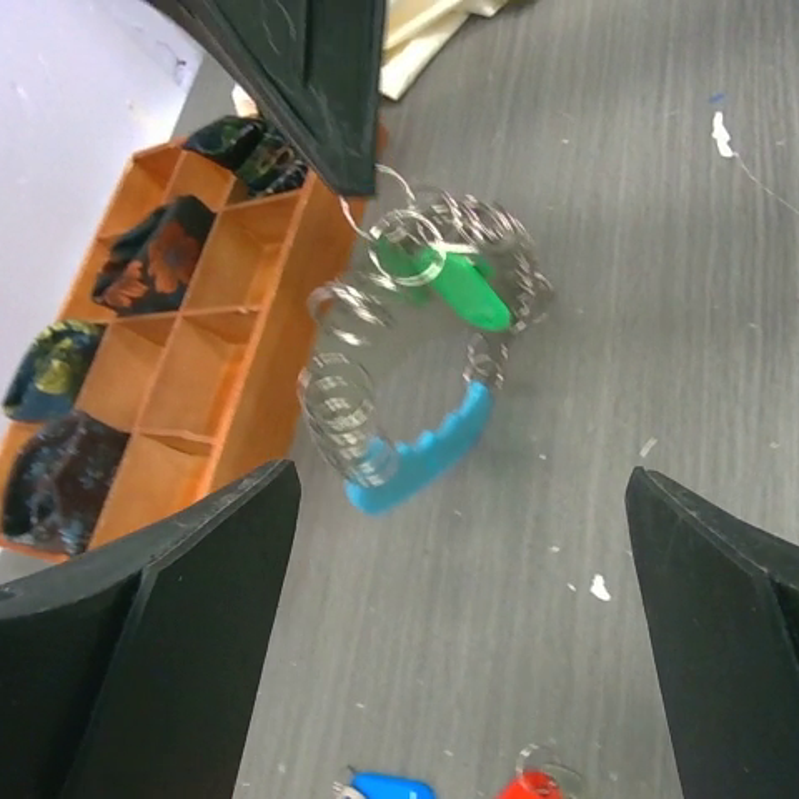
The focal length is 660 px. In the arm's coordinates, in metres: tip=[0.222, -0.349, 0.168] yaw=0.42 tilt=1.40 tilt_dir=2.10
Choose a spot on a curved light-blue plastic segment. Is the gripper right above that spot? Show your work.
Curved light-blue plastic segment: at (411, 475)
Spot straight below the gripper: (655, 596)
Gap right in the image: about -0.068 m
Gap up in the image: about 0.040 m
Image right, in the arm's axes = (cos(yaw), sin(yaw)) = (cos(0.42), sin(0.42)) = (0.913, 0.408)
Image up, in the arm's axes = (-sin(yaw), cos(yaw)) = (-0.408, 0.913)
Move = gap right * image right + gap up * image up = -0.068 * (0.913, 0.408) + 0.040 * (-0.408, 0.913) = (-0.078, 0.009) m
New position = tip + move = (0.222, -0.349) + (-0.078, 0.009) = (0.144, -0.340) m
Length of the move = sqrt((-0.078)^2 + 0.009^2) = 0.079 m
Lined up (within 0.02 m)? 0.079 >= 0.02, so no
